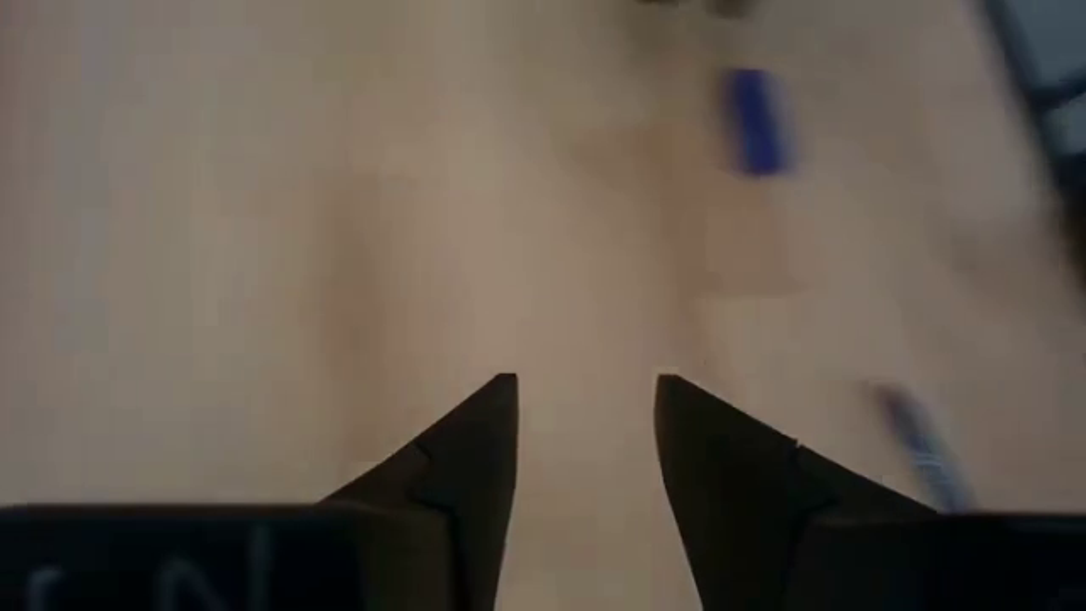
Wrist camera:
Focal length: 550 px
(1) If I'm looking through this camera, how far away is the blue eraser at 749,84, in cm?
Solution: Depth: 24.4 cm.
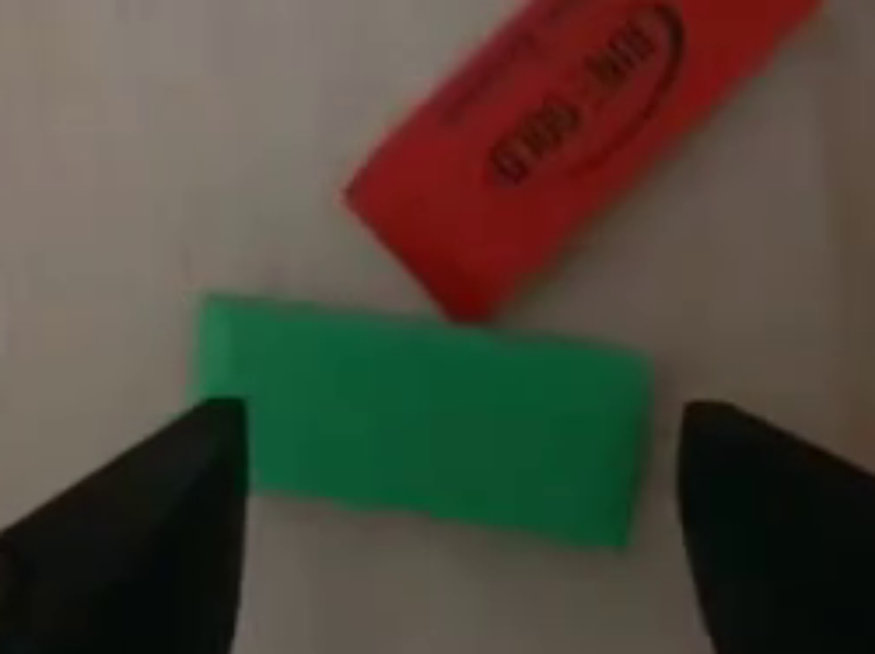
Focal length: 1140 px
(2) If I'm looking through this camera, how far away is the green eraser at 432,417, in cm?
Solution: Depth: 11.9 cm.
